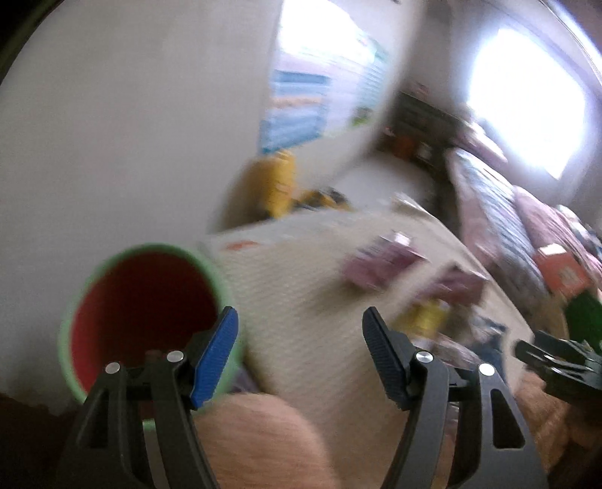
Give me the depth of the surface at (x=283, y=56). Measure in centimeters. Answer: About 46.0 cm.
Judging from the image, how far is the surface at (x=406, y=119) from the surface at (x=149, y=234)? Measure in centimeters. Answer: About 252.4 cm, straight-line.
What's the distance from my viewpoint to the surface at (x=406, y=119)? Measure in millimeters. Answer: Approximately 1970 mm.
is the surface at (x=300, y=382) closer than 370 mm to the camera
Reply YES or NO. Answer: YES
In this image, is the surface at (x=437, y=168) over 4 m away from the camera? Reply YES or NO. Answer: NO
